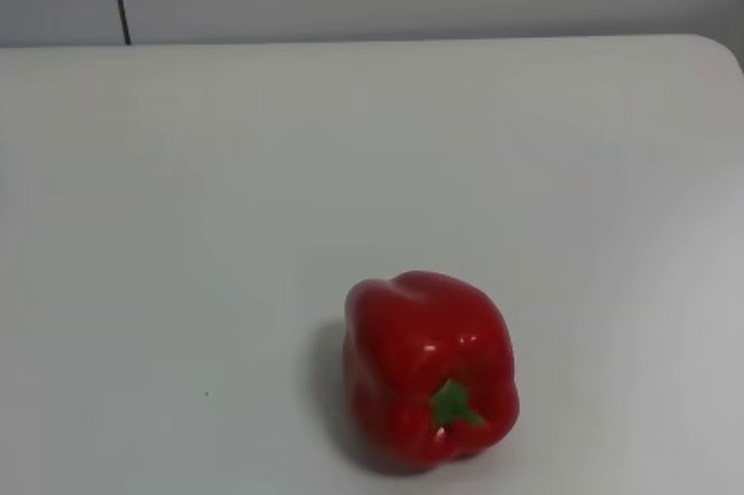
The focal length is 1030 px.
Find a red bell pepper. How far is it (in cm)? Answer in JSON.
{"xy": [431, 391], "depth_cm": 43.6}
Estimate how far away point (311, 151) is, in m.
0.613
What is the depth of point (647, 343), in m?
0.513
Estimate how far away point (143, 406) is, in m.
0.488
